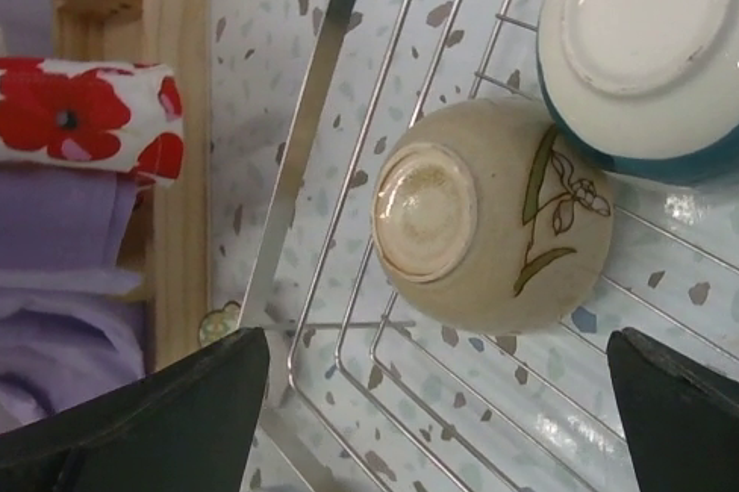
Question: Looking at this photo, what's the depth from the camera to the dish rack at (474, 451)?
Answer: ~35.0 cm

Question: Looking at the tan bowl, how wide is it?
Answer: ~10.4 cm

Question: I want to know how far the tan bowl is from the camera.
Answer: ~23.4 cm

